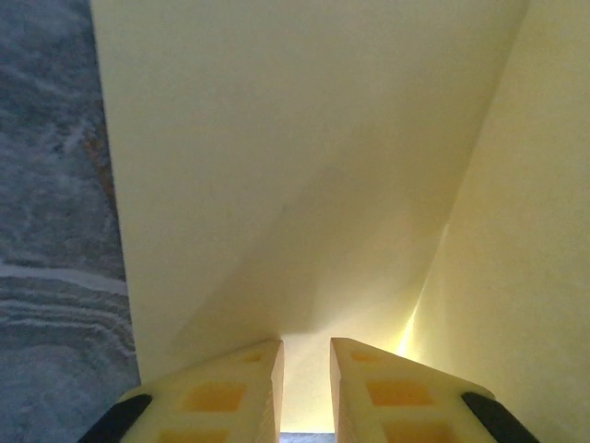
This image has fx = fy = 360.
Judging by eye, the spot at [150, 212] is 55 millimeters from the camera.
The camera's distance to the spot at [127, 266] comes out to 56 millimeters.
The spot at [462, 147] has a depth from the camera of 75 millimeters.
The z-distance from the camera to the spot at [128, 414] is 57 millimeters.
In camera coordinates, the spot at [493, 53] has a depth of 67 millimeters.
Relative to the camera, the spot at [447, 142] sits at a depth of 74 millimeters.
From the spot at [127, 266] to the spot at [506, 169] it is 69 millimeters.
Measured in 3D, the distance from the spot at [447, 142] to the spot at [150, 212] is 59 millimeters.
